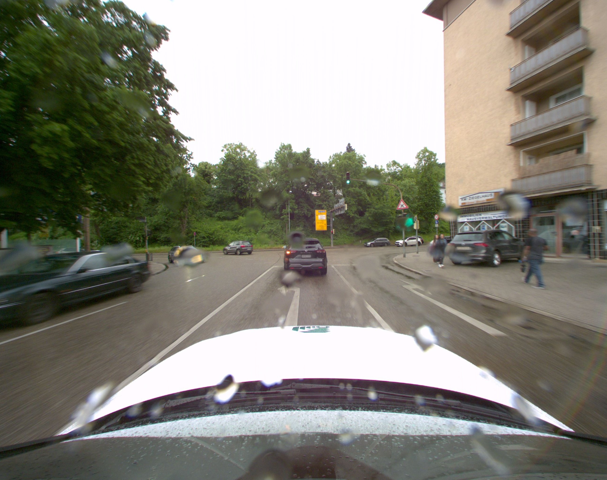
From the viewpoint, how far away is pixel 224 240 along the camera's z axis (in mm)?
41402

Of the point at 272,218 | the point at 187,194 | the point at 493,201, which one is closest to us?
the point at 493,201

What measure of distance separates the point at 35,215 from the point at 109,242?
3947 cm

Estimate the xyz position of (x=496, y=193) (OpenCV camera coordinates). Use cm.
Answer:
(1107, -264, 1291)

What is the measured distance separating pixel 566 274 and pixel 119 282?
1438 cm

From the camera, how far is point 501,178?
12.8 metres

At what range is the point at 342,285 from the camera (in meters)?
7.32

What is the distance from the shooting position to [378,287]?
718 centimetres

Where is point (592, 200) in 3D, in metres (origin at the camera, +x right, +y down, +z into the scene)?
(12.37, -1.69, 9.55)

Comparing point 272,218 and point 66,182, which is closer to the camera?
point 66,182

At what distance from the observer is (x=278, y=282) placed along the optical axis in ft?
27.8

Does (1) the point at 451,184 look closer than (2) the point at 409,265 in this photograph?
No

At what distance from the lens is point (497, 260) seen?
990 cm

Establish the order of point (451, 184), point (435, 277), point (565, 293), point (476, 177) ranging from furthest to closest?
point (451, 184) > point (476, 177) > point (435, 277) > point (565, 293)

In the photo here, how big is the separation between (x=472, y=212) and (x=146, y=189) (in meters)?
18.1

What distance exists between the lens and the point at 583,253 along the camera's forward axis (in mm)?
10769

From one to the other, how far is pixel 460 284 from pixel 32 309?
10.9 m

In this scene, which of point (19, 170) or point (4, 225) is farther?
point (19, 170)

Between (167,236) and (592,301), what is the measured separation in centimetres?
4634

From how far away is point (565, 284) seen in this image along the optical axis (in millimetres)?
6378

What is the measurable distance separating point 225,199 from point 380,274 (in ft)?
152

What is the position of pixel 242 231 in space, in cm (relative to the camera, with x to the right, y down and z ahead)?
(-1176, -164, 4437)

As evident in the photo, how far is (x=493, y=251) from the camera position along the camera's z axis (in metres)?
9.79
